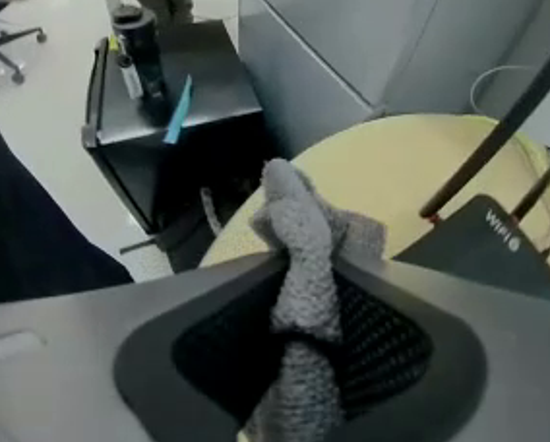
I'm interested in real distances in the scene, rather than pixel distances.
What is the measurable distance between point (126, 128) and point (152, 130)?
5.3 cm

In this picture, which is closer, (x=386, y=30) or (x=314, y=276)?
(x=314, y=276)

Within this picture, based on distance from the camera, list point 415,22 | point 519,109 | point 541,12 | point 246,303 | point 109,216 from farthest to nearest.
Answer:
point 109,216
point 541,12
point 415,22
point 519,109
point 246,303

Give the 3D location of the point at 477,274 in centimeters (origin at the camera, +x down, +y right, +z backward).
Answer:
(4.8, 14.4, -19.5)

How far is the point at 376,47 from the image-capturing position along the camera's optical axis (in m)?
0.29

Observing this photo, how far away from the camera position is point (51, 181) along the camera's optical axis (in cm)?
104.7

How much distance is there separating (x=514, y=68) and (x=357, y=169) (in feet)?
1.89

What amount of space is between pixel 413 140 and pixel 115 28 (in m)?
0.52

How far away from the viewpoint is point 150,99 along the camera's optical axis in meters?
0.56

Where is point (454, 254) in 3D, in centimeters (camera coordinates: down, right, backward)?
(3.2, 12.9, -20.1)

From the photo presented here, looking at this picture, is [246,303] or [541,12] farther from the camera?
[541,12]

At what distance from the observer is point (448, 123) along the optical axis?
31.3cm

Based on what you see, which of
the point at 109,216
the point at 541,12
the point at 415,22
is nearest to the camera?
the point at 415,22

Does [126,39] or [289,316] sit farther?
[126,39]

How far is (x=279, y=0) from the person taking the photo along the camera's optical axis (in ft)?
1.36

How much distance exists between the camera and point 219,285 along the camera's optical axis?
0.09 metres

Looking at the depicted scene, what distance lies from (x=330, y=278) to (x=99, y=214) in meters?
1.14

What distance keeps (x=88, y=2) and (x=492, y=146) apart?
2.41 m

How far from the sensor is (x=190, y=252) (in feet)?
3.25

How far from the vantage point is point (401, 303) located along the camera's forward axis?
0.246 feet

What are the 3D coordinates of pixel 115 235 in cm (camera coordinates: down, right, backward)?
(7.7, -56.1, -102.1)

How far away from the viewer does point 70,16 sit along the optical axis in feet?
4.61

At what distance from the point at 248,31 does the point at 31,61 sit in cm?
153.6
